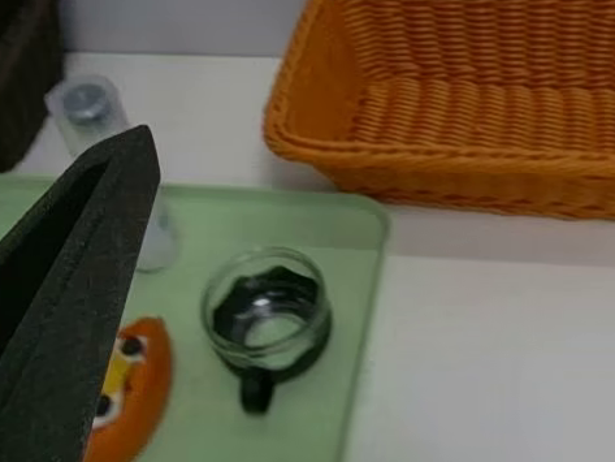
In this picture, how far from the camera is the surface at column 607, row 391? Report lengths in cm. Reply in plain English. Its depth is about 49 centimeters.
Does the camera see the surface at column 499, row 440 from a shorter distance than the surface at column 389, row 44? yep
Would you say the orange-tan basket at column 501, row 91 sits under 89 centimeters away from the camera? yep
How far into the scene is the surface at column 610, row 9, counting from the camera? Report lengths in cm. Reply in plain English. Close to 59 centimeters.
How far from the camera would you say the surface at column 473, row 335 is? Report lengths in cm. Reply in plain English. Close to 53 centimeters.
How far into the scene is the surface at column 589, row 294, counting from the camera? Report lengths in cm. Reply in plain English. I'd estimate 53 centimeters.
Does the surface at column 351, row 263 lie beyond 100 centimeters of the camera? nope
